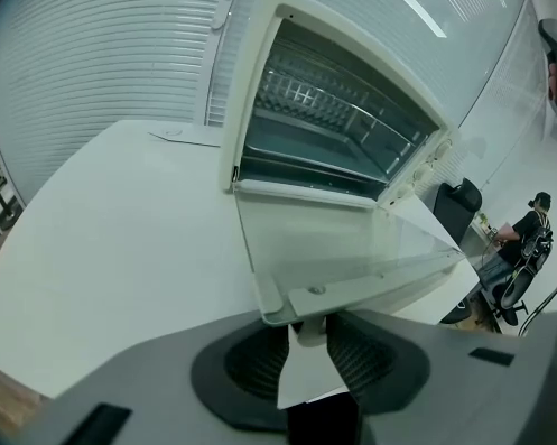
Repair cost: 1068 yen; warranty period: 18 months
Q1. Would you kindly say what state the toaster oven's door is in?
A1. Open, folded down

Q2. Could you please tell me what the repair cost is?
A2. 1068 yen

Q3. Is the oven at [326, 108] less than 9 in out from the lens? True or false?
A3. False.

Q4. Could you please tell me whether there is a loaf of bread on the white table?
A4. No, there is no loaf of bread on the white table.

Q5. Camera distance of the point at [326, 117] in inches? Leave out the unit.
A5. 16

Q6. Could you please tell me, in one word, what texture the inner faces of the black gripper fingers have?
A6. Ridged

